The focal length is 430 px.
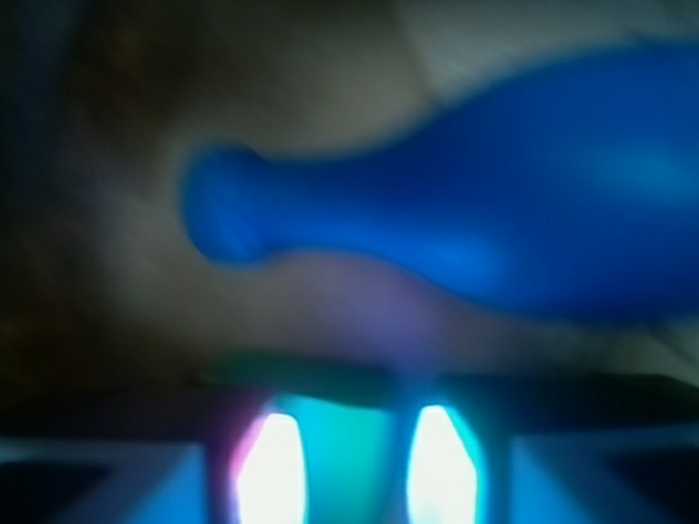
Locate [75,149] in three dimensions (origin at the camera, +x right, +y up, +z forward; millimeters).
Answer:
(-57, 23, 85)

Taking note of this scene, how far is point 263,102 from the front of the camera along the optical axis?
8.5 centimetres

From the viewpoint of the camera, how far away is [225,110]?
3.40 inches

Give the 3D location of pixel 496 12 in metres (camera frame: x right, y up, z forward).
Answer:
(0.027, 0.046, 0.077)

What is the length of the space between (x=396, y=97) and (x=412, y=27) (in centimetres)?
1.3

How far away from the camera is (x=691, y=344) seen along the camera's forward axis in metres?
0.08

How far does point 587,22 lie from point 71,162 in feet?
0.34

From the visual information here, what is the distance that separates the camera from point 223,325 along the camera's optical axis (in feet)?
0.30

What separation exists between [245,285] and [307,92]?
0.04 meters

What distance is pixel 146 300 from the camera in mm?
95

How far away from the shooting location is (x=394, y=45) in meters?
0.08

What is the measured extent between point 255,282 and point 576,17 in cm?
8.0

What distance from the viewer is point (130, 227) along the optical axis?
92 millimetres

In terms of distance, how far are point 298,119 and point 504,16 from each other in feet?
0.14

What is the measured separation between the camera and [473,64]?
7.9cm

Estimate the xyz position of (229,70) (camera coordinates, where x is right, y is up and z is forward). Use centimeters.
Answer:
(-2.4, 3.9, 8.5)

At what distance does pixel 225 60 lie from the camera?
85 mm
